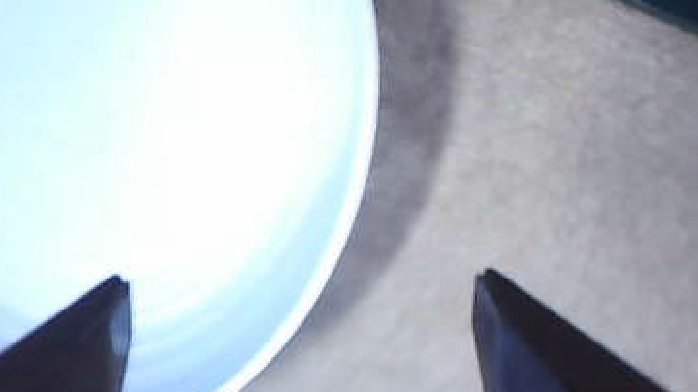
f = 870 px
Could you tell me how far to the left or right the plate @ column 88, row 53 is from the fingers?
6.6 cm to the left or so.
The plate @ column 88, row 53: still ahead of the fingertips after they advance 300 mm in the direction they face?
no
